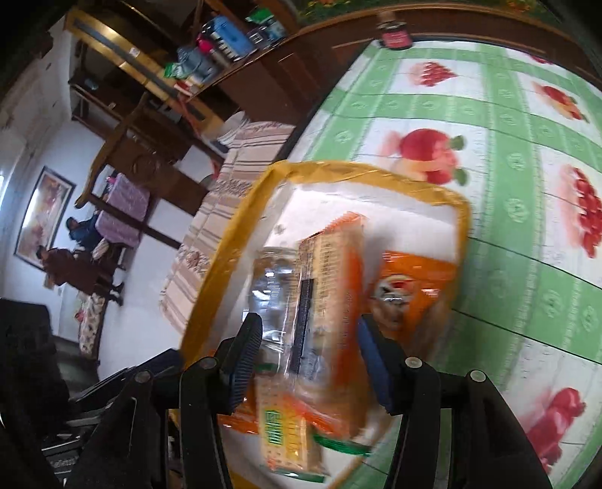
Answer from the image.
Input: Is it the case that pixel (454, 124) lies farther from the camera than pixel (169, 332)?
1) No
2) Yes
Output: 1)
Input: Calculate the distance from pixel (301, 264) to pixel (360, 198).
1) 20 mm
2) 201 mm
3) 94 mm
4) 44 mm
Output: 3)
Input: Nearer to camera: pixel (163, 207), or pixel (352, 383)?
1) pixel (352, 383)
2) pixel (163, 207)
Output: 1)
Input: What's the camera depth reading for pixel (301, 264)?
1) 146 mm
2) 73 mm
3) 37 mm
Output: 1)
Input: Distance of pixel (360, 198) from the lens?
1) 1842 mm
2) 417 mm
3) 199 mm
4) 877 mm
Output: 3)
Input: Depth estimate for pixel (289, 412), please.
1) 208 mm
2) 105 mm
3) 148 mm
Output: 3)
